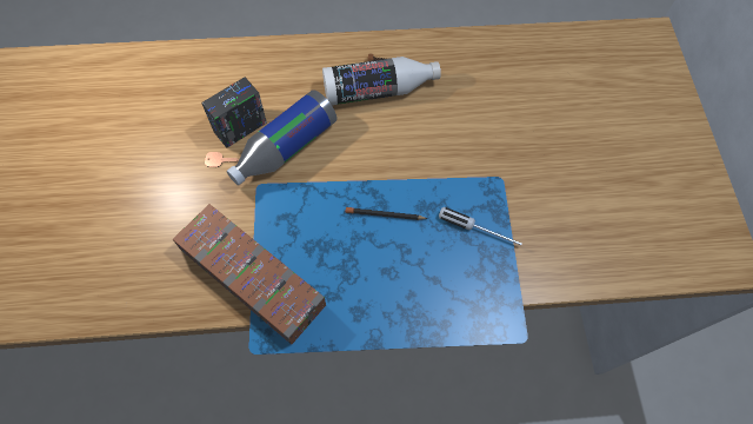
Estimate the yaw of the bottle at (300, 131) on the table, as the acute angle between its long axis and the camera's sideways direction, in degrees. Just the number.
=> 45
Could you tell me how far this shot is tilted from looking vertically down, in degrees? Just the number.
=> 25
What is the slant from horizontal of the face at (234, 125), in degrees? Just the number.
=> 90
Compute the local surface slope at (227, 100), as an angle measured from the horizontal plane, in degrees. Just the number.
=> 0
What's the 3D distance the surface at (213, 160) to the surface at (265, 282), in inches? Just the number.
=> 10
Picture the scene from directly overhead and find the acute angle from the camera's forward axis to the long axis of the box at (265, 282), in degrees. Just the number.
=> 54
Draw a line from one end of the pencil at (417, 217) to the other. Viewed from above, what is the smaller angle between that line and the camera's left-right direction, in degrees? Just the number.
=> 6
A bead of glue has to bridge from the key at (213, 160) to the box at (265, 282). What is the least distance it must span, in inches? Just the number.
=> 3
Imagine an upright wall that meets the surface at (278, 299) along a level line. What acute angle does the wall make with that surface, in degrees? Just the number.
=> 90
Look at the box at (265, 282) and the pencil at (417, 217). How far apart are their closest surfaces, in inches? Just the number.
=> 5
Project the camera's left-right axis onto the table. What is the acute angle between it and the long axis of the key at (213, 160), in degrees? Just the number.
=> 1
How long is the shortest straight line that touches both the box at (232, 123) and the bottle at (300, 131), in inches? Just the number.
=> 1
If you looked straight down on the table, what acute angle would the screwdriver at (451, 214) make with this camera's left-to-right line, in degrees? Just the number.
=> 24
